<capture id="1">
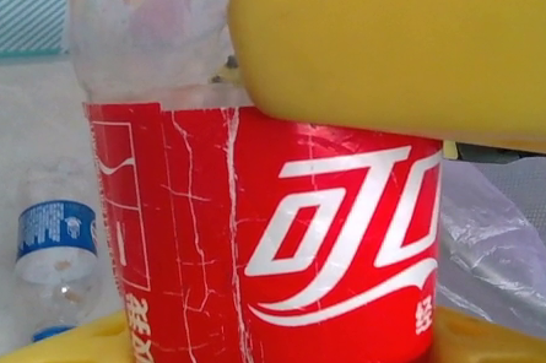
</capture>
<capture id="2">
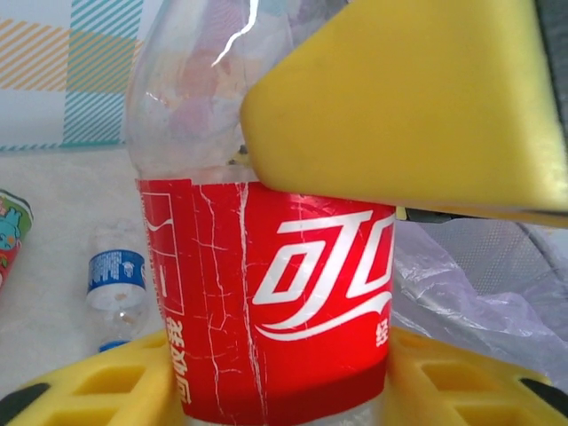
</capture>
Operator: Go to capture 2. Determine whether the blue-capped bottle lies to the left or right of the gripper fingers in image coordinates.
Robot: left
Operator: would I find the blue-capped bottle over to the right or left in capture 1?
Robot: left
